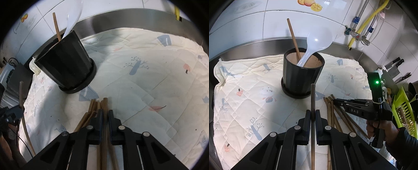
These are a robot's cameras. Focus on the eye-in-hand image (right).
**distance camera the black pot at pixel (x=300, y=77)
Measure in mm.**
174 millimetres.

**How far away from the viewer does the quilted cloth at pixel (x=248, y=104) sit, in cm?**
17.1 centimetres.

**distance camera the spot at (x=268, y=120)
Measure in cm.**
17.0 centimetres.

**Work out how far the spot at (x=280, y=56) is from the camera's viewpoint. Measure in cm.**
26.6 centimetres.

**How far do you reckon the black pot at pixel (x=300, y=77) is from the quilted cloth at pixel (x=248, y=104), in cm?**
17.2 centimetres.

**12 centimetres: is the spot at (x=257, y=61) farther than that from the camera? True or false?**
True.

